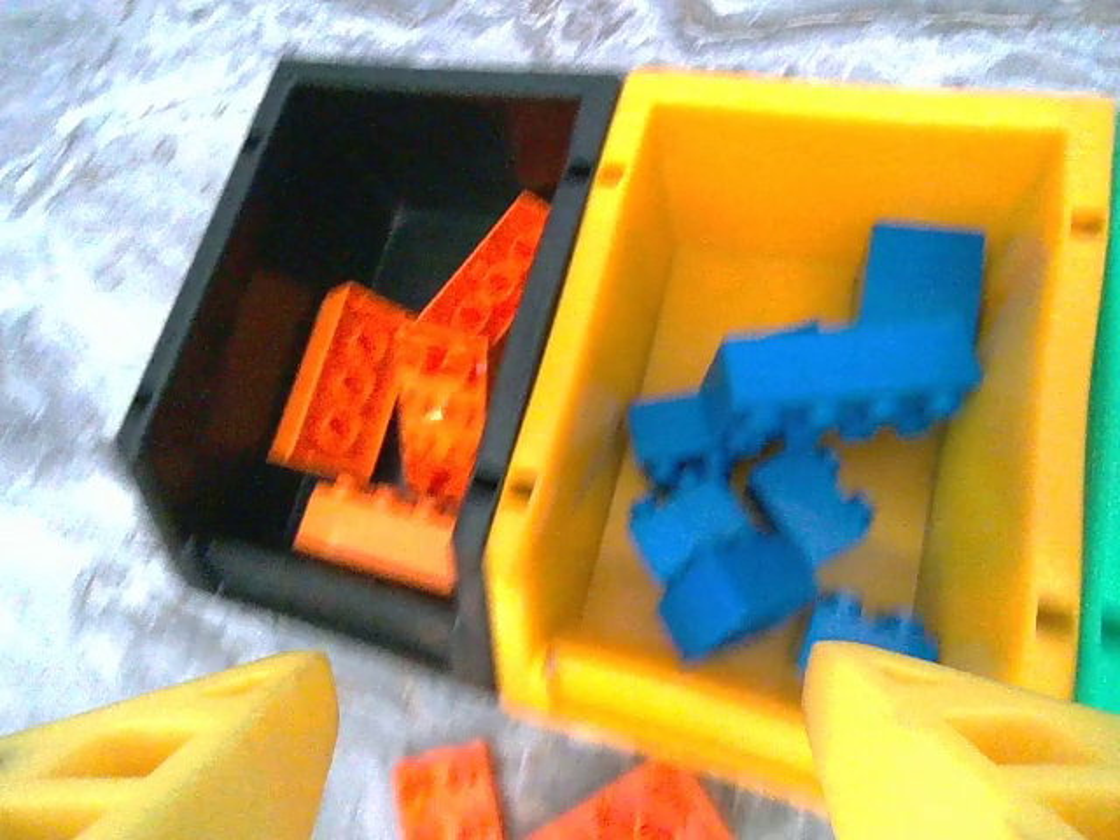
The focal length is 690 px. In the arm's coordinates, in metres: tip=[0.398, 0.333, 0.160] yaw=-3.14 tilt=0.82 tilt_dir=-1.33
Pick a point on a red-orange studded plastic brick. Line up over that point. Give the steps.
Red-orange studded plastic brick: at (445, 786)
Going straight down, the gripper lands at: (656, 672)
Gap right in the image ~ -0.073 m
Gap up in the image ~ -0.034 m
Image right, in the arm's axes = (cos(yaw), sin(yaw)) = (cos(-3.14), sin(-3.14)) = (-1.000, -0.002)
Image up, in the arm's axes = (-sin(yaw), cos(yaw)) = (0.002, -1.000)
Move = gap right * image right + gap up * image up = -0.073 * (-1.000, -0.002) + (-0.034) * (0.002, -1.000) = (0.073, 0.034) m
New position = tip + move = (0.398, 0.333) + (0.073, 0.034) = (0.471, 0.367) m
Length of the move = sqrt(0.073**2 + 0.034**2) = 0.081 m
Lined up before the move (within 0.02 m)? 0.081 >= 0.02, so no
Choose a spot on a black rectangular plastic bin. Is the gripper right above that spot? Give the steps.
Black rectangular plastic bin: at (371, 175)
Going straight down, the gripper lands at: (656, 672)
Gap right in the image ~ -0.099 m
Gap up in the image ~ 0.181 m
Image right, in the arm's axes = (cos(yaw), sin(yaw)) = (cos(-3.14), sin(-3.14)) = (-1.000, -0.002)
Image up, in the arm's axes = (-sin(yaw), cos(yaw)) = (0.002, -1.000)
Move = gap right * image right + gap up * image up = -0.099 * (-1.000, -0.002) + 0.181 * (0.002, -1.000) = (0.099, -0.181) m
New position = tip + move = (0.398, 0.333) + (0.099, -0.181) = (0.497, 0.152) m
Length of the move = sqrt(0.099**2 + (-0.181)**2) = 0.206 m
Lined up (within 0.02 m)? 0.206 >= 0.02, so no
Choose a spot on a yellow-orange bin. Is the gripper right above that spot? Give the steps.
Yellow-orange bin: at (741, 193)
Going straight down, the gripper lands at: (656, 672)
Gap right in the image ~ 0.035 m
Gap up in the image ~ 0.140 m
Image right, in the arm's axes = (cos(yaw), sin(yaw)) = (cos(-3.14), sin(-3.14)) = (-1.000, -0.002)
Image up, in the arm's axes = (-sin(yaw), cos(yaw)) = (0.002, -1.000)
Move = gap right * image right + gap up * image up = 0.035 * (-1.000, -0.002) + 0.140 * (0.002, -1.000) = (-0.035, -0.140) m
New position = tip + move = (0.398, 0.333) + (-0.035, -0.140) = (0.363, 0.193) m
Length of the move = sqrt((-0.035)**2 + (-0.140)**2) = 0.144 m
Lined up (within 0.02 m)? 0.144 >= 0.02, so no
